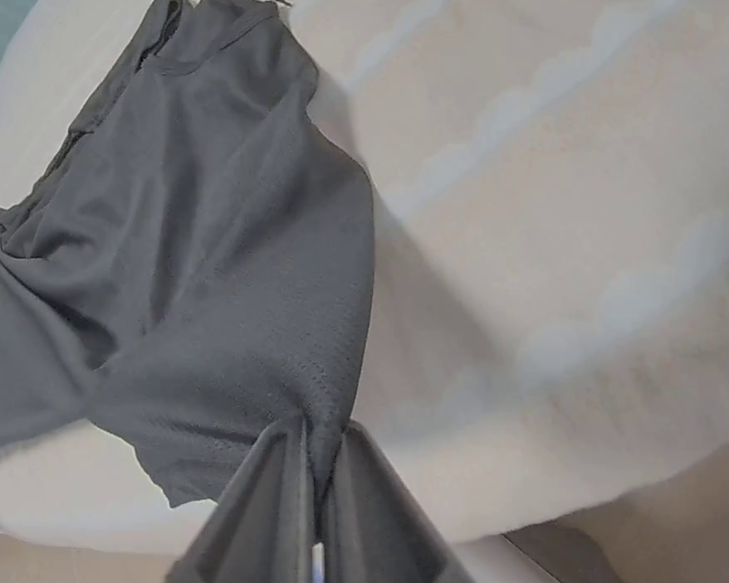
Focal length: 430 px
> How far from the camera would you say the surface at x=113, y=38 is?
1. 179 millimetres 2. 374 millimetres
2
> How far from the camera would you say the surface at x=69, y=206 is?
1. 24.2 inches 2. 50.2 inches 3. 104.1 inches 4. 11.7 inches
4
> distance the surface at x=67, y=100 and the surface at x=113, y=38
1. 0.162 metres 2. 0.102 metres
2
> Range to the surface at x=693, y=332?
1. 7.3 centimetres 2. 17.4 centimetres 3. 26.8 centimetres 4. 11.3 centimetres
4
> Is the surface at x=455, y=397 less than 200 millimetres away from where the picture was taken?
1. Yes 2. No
1
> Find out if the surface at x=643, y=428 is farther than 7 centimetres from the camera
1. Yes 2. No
1
